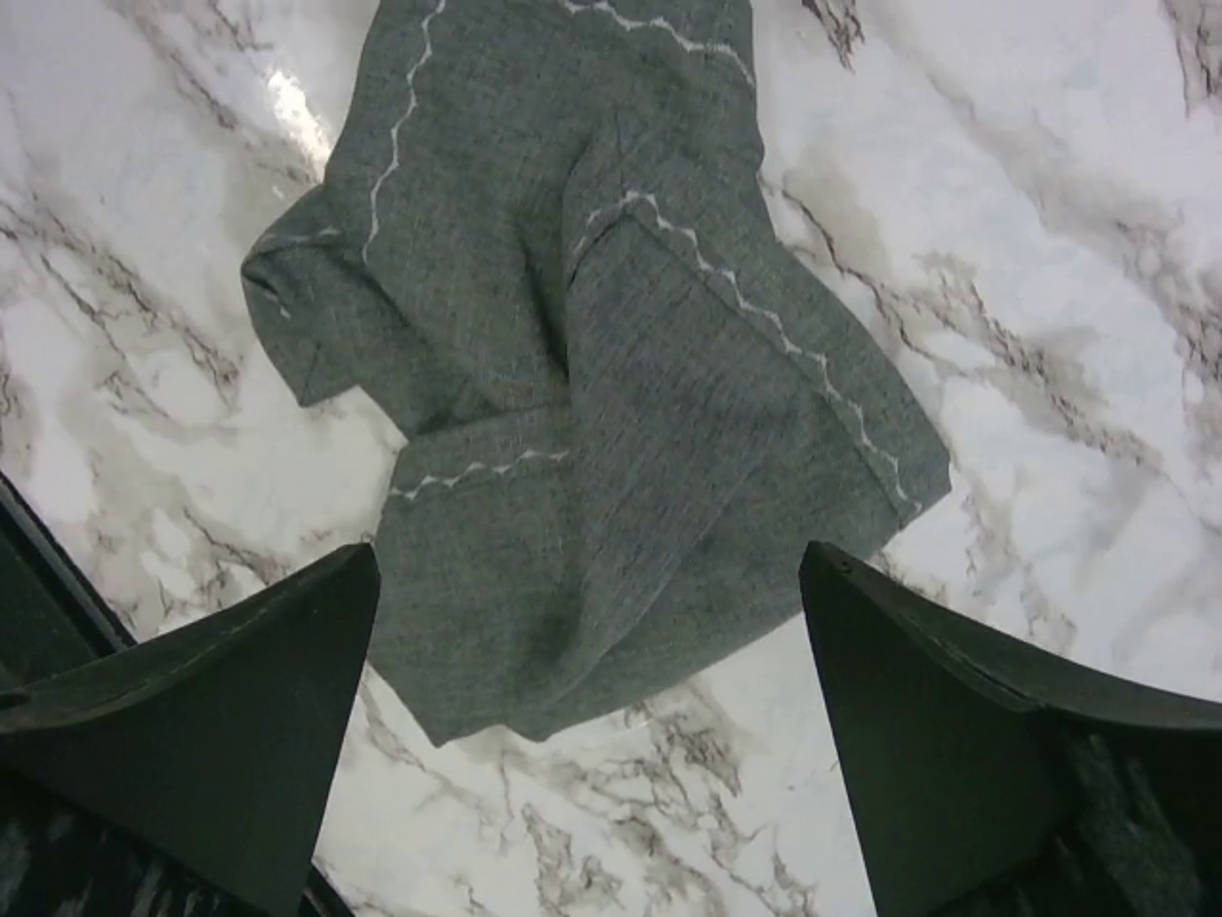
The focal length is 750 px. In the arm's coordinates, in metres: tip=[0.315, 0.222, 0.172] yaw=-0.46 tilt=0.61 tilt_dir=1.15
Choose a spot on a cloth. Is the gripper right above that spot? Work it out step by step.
Cloth: pixel (531, 253)
Where the gripper would land: (604, 451)
Offset right in the picture ≈ -0.026 m
Offset up in the picture ≈ 0.062 m
Picture right, in the arm's axes = (cos(yaw), sin(yaw)) = (cos(-0.46), sin(-0.46)) = (0.896, -0.444)
Picture up, in the arm's axes = (-sin(yaw), cos(yaw)) = (0.444, 0.896)
Move = offset right × picture right + offset up × picture up = -0.026 × (0.896, -0.444) + 0.062 × (0.444, 0.896) = (0.004, 0.067) m
Target = tip + move = (0.315, 0.222) + (0.004, 0.067) = (0.319, 0.289) m
Length of the move = √(0.004² + 0.067²) = 0.067 m
Lined up (within 0.02 m)? 0.067 ≥ 0.02, so no
